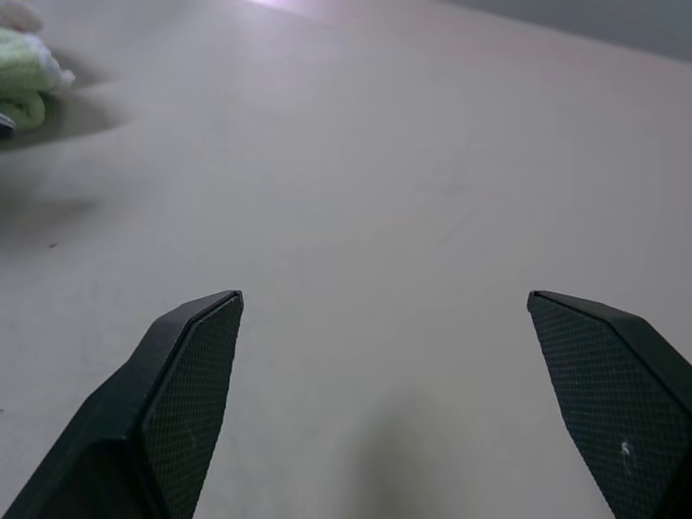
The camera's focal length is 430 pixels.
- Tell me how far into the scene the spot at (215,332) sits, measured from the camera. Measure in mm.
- I'd estimate 83 mm.
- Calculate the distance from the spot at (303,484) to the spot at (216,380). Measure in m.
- Looks like 0.063 m.
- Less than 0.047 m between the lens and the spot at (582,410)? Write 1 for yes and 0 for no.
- 0
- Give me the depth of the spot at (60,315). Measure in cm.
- About 16.8 cm from the camera.
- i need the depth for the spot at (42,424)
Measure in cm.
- Roughly 13.9 cm from the viewpoint.
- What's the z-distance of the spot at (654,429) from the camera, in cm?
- Roughly 6.2 cm from the viewpoint.
